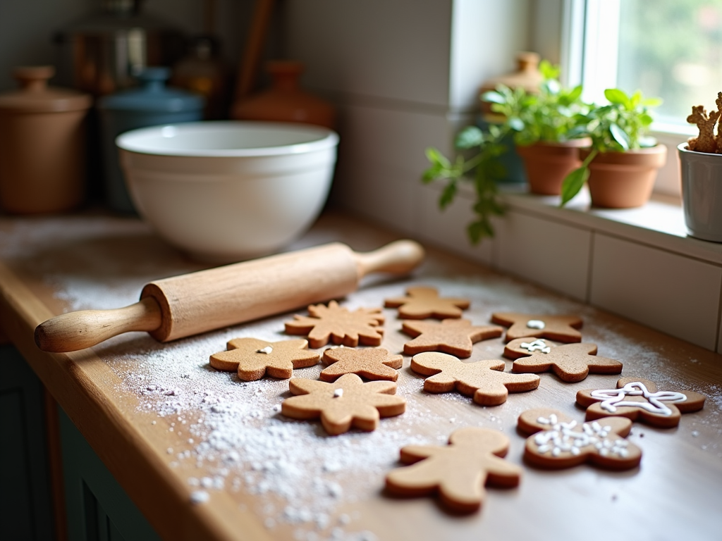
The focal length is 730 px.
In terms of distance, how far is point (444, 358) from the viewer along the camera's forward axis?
2.60 ft

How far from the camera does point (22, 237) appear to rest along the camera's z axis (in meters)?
1.27

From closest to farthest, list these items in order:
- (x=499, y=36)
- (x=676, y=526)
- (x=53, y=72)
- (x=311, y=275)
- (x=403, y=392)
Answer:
(x=676, y=526)
(x=403, y=392)
(x=311, y=275)
(x=499, y=36)
(x=53, y=72)

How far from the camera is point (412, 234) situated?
1.35 meters

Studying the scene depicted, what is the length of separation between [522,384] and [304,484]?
27cm

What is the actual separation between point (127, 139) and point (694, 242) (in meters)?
0.86

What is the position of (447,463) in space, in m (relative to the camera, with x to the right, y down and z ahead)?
(0.07, 0.15, 0.59)

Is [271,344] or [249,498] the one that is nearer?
[249,498]

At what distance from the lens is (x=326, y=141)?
45.3 inches

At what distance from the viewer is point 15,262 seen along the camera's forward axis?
1.13 meters

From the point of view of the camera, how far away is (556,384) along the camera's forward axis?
76 cm

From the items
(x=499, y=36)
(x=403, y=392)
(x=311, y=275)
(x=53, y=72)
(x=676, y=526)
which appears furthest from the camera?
(x=53, y=72)

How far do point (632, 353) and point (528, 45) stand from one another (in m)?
0.63

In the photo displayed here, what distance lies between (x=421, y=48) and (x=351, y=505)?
0.90 m

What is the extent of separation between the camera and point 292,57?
5.44ft

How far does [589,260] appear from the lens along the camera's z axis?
1.00 meters

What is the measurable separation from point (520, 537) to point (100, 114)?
1213mm

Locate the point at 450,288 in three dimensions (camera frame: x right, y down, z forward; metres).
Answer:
(0.13, 0.03, 1.07)

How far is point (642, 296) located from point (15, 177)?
1.12 m

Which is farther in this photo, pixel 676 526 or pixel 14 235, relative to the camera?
pixel 14 235

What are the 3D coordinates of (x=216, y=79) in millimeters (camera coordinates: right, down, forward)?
(-310, -410, 1572)

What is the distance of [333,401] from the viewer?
0.69 metres

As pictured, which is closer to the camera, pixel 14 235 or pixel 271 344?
pixel 271 344
